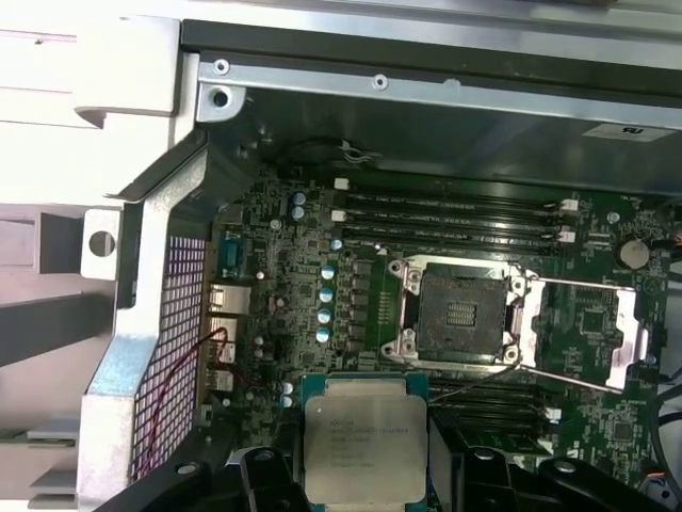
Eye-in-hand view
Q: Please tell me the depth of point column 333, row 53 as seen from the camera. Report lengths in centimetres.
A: 13.1 centimetres
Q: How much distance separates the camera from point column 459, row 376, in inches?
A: 11.3 inches
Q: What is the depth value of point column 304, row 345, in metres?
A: 0.285 metres
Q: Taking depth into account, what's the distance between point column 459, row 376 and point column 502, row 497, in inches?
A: 7.8 inches
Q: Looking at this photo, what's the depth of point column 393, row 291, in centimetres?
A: 28.5 centimetres
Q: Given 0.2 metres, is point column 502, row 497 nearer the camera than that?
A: yep
